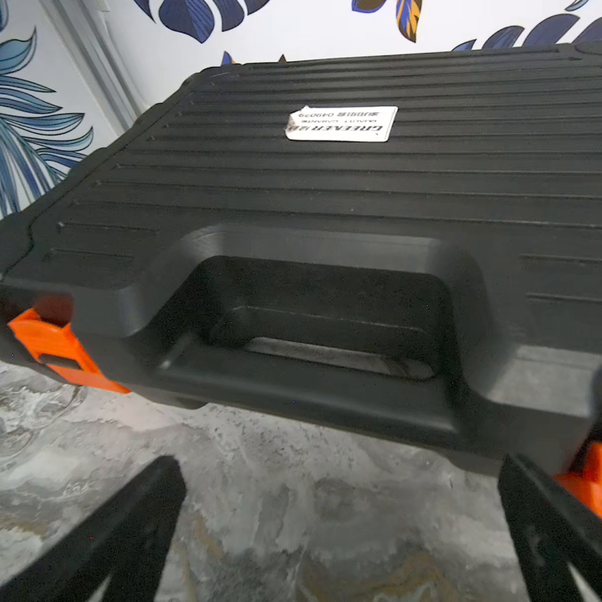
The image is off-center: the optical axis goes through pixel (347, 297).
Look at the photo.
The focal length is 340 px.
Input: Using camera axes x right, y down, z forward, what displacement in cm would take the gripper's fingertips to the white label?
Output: 0.5, -13.8, 10.1
